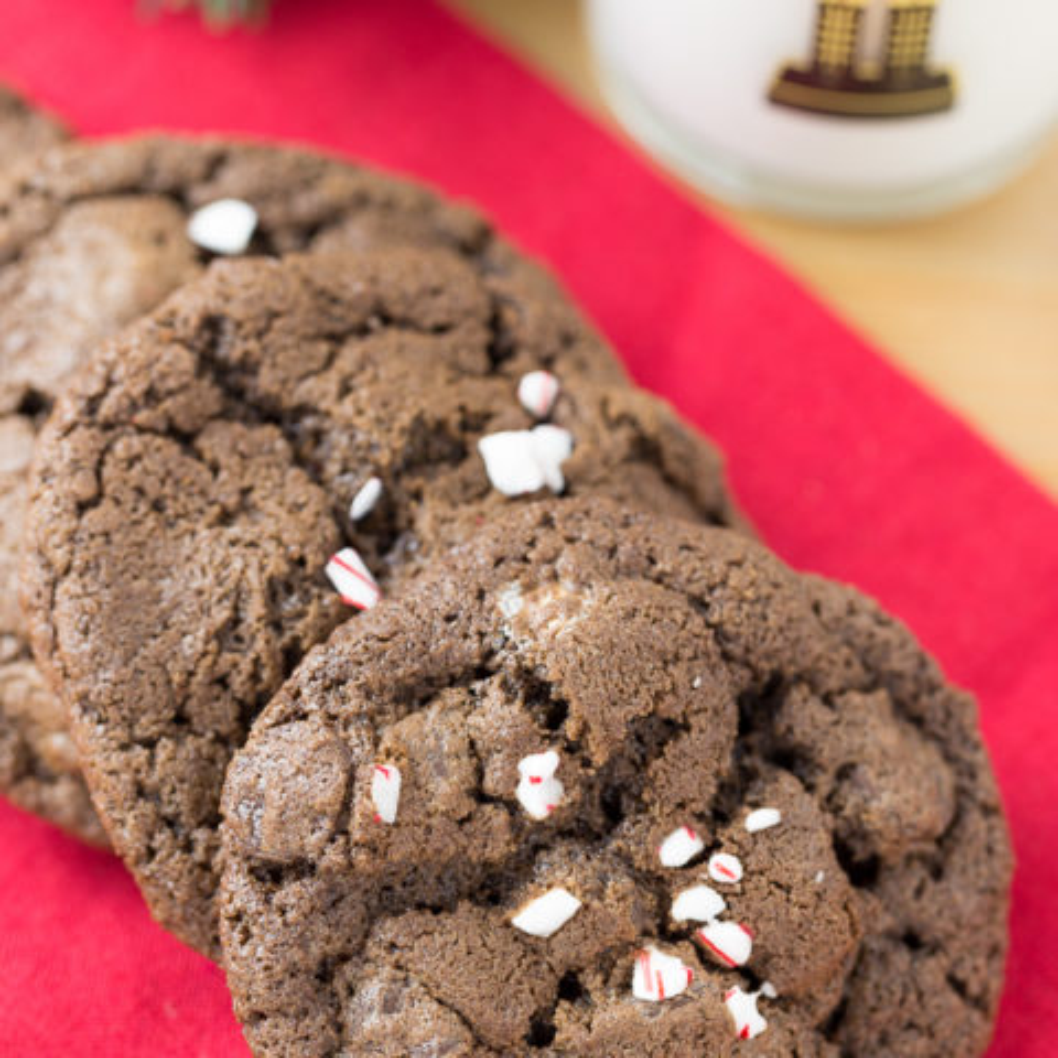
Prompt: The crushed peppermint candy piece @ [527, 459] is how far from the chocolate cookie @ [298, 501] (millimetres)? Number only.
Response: 25

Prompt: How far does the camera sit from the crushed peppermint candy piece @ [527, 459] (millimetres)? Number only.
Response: 246

